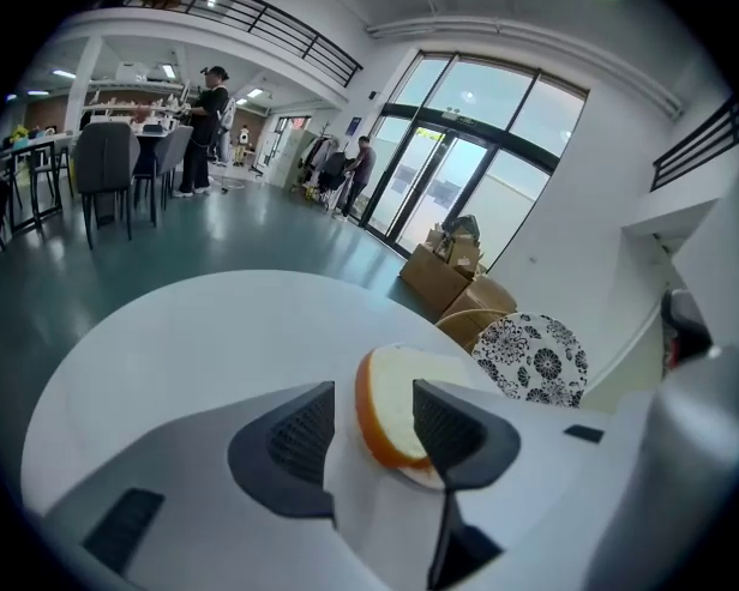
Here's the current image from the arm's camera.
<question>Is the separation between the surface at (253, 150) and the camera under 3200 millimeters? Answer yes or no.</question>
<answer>No.</answer>
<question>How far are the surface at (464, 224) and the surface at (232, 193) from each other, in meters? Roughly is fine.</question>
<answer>Roughly 3.48 meters.</answer>
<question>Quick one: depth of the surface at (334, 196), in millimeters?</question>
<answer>Roughly 3598 millimeters.</answer>
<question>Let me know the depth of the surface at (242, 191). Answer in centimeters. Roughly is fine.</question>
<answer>Roughly 255 centimeters.</answer>
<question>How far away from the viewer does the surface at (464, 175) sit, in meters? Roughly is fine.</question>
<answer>Roughly 2.35 meters.</answer>
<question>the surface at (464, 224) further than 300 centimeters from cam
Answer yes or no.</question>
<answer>No.</answer>
